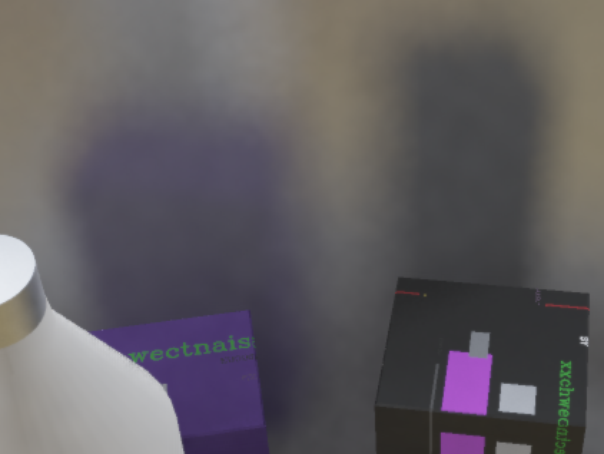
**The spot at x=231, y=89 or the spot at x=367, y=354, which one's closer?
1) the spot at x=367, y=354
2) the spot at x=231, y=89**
2

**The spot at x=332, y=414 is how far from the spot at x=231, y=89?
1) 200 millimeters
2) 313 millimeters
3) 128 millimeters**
1

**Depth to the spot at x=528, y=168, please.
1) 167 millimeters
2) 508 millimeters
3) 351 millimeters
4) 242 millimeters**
2

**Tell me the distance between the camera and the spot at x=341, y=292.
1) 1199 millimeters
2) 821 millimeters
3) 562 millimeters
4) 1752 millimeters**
3

